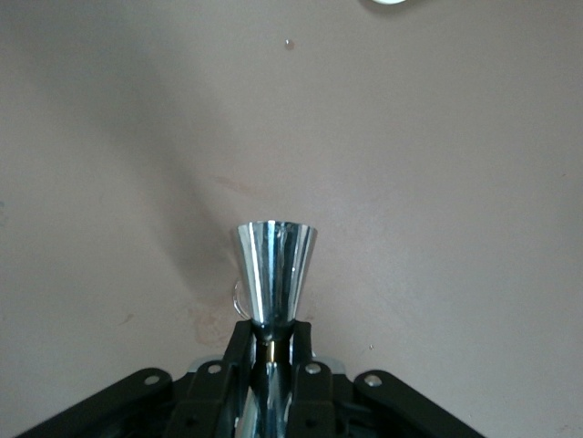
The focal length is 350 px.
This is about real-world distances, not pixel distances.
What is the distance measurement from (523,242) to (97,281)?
0.452 meters

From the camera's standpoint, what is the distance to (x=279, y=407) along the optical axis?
0.140 metres

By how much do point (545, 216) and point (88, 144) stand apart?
465mm

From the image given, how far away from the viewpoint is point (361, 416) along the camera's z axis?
0.350 ft

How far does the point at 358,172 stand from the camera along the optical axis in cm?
34.7

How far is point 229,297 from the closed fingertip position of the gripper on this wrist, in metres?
0.215

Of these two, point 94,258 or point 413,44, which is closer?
point 413,44

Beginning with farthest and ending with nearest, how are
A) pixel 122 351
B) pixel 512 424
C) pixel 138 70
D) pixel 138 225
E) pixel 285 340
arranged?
pixel 512 424 > pixel 122 351 > pixel 138 225 > pixel 138 70 > pixel 285 340

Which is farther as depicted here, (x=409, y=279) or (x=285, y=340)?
(x=409, y=279)

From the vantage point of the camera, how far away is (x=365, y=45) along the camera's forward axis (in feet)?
1.042

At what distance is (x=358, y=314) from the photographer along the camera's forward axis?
389 millimetres

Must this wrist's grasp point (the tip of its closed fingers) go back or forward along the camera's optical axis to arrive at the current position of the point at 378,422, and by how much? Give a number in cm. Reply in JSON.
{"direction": "back", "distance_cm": 6.0}

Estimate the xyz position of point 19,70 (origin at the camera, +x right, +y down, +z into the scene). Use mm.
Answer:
(-235, -130, 300)

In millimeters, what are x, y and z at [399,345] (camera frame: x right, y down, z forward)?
(120, 140, 403)

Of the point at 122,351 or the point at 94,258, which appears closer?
the point at 94,258

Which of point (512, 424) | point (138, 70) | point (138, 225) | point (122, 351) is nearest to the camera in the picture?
point (138, 70)

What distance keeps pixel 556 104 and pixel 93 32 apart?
0.434 meters

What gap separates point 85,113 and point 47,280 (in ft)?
0.558

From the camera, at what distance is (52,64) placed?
30.1 centimetres

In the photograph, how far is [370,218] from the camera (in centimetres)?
36.0

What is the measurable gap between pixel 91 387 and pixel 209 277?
0.185 metres

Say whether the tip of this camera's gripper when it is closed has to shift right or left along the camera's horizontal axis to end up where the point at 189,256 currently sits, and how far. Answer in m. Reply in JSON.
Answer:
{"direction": "left", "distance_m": 0.096}

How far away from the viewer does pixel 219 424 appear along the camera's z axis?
3.51 inches

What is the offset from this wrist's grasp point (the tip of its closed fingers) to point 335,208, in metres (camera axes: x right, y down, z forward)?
(0.052, -0.077, 0.191)

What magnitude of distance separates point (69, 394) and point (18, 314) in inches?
4.15

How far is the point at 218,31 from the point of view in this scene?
0.305 m

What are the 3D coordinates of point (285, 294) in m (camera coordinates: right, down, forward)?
(-0.004, 0.030, 0.150)
